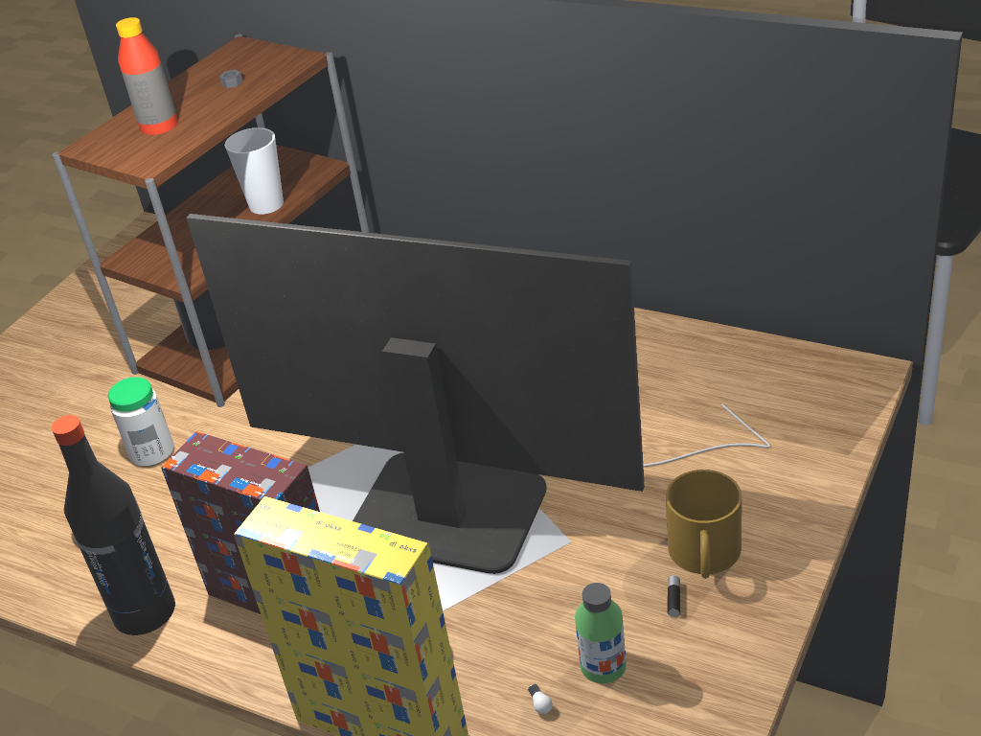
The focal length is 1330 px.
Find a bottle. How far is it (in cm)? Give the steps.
Location: (600, 635)
Endpoints: (577, 635), (623, 630)
Apparent size = √((623 − 577)² + (635 − 630)²) = 46 px
Real size ≈ 4.8 cm
Depth = focal length × real size ÷ apparent size = 1330 × 4.8 ÷ 46 = 138.8 cm
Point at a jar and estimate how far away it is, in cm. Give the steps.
Location: (140, 421)
Endpoints: (124, 380), (157, 463)
Apparent size = √((157 − 124)² + (463 − 380)²) = 89 px
Real size ≈ 12.2 cm
Depth = focal length × real size ÷ apparent size = 1330 × 12.2 ÷ 89 = 182.3 cm
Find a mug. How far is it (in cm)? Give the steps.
Location: (709, 537)
Endpoints: (667, 524), (741, 524)
Apparent size = 741 − 667 = 74 px
Real size ≈ 8.3 cm
Depth = focal length × real size ÷ apparent size = 1330 × 8.3 ÷ 74 = 149.2 cm
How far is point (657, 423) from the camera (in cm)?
175.5
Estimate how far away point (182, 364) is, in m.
1.95
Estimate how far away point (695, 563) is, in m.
1.54
